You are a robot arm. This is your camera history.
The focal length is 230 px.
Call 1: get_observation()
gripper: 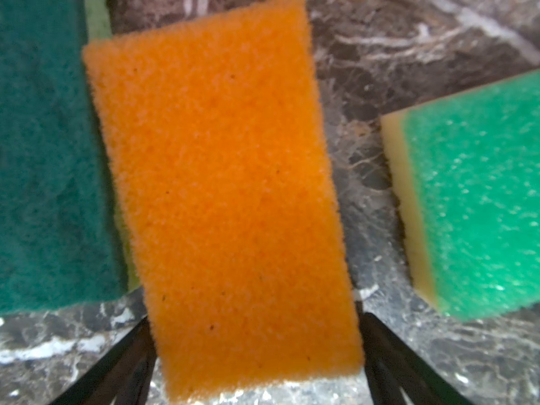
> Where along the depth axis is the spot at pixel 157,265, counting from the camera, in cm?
7.5 centimeters
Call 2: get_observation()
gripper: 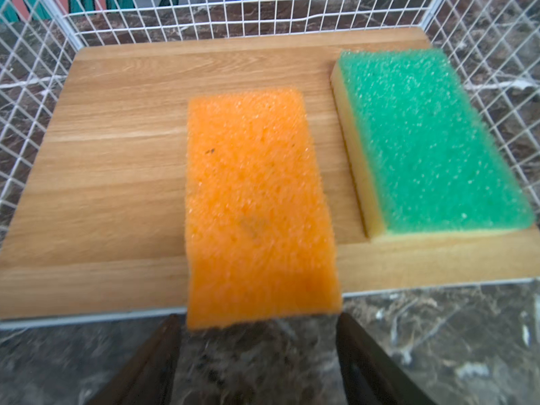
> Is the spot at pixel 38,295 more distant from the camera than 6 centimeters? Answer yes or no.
Yes
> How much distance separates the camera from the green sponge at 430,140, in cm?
12.8 centimeters
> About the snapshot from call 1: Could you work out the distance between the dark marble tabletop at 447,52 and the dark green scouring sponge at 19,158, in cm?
15.6 centimeters
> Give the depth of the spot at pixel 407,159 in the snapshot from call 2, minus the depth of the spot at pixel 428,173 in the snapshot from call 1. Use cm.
4.7 centimeters
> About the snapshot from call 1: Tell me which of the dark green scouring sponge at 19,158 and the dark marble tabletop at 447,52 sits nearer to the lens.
The dark green scouring sponge
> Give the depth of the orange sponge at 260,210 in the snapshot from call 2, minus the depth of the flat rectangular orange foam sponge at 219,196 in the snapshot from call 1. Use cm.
3.6 centimeters
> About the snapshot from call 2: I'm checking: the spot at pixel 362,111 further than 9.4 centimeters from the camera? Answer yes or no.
Yes
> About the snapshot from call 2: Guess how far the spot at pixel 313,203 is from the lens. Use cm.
11.1 centimeters
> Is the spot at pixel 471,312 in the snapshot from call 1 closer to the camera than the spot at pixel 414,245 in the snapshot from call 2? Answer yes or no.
Yes
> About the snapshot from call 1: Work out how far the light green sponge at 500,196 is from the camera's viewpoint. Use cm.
7.6 centimeters
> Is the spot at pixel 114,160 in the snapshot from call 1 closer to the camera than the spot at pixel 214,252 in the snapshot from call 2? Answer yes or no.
Yes
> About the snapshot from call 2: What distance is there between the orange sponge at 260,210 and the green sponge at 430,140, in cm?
10.0 centimeters
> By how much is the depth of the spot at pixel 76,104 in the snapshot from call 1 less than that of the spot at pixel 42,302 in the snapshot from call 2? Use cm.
4.0 centimeters
